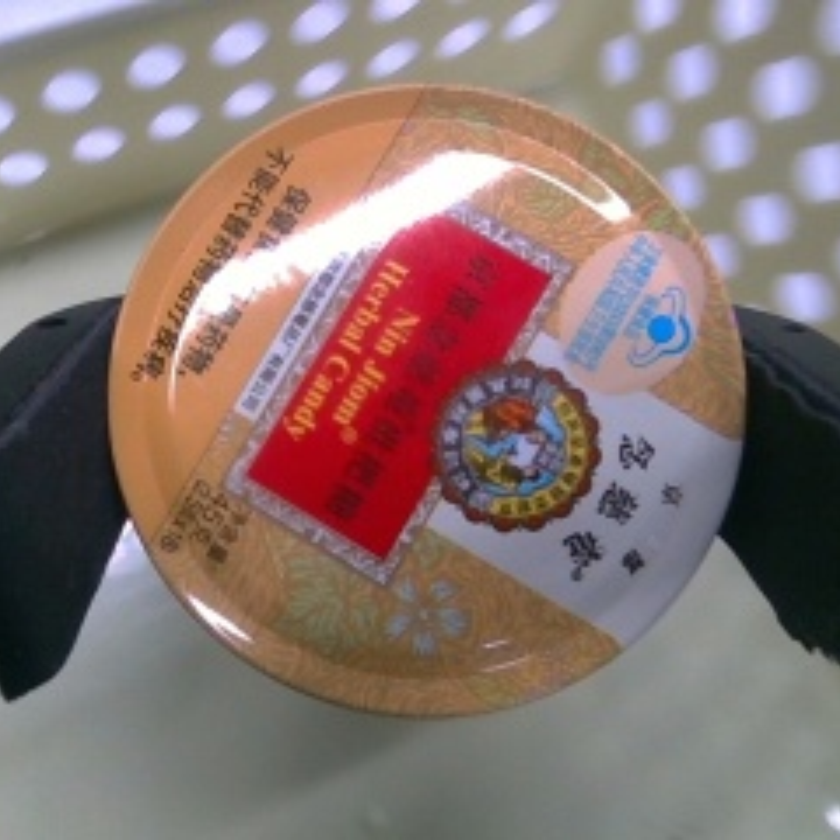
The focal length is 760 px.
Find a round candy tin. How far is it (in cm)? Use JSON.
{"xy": [425, 376], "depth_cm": 7.5}
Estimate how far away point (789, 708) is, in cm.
15.0
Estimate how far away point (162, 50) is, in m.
0.128
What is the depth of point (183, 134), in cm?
14.9
